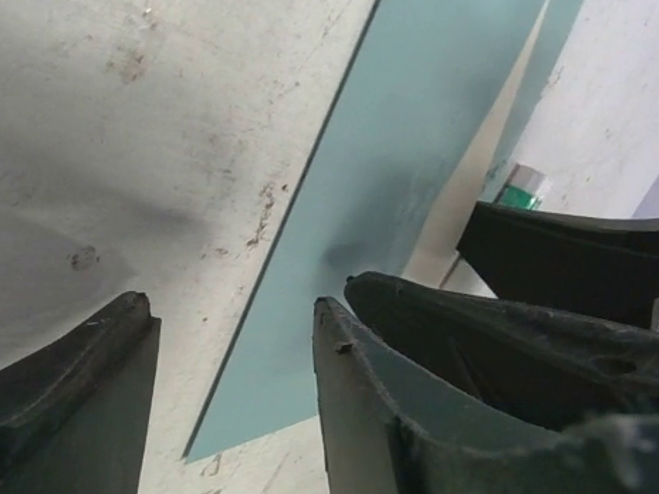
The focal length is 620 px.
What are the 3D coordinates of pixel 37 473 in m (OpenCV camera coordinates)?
(-0.034, 0.026, 0.068)

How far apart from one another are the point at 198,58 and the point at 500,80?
0.548 ft

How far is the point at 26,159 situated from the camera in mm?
113

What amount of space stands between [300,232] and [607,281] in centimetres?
13.3

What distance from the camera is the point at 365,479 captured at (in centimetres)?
7.8

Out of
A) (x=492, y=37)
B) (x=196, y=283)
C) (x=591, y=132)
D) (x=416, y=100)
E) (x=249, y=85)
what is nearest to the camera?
(x=249, y=85)

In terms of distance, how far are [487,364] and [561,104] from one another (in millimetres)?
209

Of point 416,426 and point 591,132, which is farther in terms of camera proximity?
point 591,132

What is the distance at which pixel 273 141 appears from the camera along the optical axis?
0.557 feet

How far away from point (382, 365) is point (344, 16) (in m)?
0.103

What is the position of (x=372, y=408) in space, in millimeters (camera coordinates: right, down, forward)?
(5, 21, 83)

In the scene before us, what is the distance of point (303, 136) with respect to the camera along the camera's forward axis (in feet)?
0.586

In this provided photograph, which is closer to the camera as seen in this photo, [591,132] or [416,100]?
[416,100]

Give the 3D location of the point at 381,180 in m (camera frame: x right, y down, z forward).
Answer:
(0.018, -0.024, 0.229)

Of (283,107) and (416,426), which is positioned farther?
(283,107)

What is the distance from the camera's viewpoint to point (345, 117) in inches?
7.48

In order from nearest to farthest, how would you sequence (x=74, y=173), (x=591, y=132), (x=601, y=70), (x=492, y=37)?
1. (x=74, y=173)
2. (x=492, y=37)
3. (x=601, y=70)
4. (x=591, y=132)

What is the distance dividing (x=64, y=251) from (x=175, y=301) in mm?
46

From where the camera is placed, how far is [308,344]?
0.839 feet

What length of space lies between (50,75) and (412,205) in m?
0.175

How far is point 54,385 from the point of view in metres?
0.084

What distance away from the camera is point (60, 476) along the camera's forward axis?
76 millimetres

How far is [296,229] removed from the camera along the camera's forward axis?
20.1 cm
